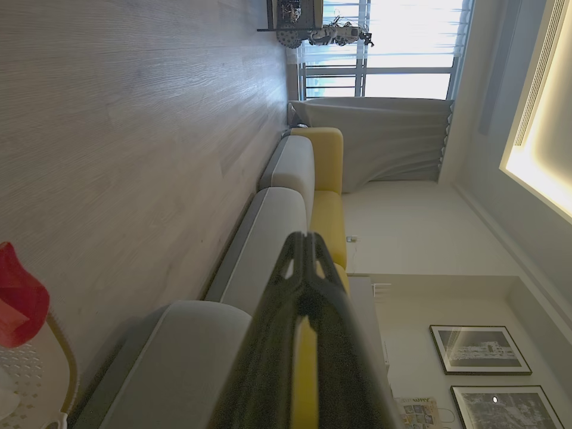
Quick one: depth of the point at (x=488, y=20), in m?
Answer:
2.8
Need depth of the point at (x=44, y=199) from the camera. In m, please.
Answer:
0.5
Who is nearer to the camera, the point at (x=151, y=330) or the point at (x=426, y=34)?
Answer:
point at (x=151, y=330)
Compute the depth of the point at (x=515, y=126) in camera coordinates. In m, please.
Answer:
2.6
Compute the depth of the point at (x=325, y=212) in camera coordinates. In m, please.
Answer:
2.6
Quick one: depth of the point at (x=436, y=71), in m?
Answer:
3.3
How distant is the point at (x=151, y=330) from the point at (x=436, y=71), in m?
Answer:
3.9
